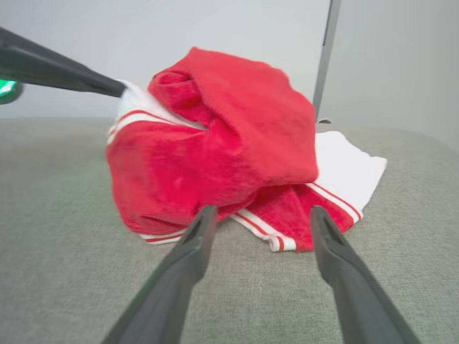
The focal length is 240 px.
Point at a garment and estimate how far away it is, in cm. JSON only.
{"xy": [223, 147], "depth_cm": 16.0}
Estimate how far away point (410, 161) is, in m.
0.330
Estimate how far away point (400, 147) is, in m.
0.362
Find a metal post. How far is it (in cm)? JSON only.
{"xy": [326, 58], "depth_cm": 55.6}
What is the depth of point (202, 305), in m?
0.161
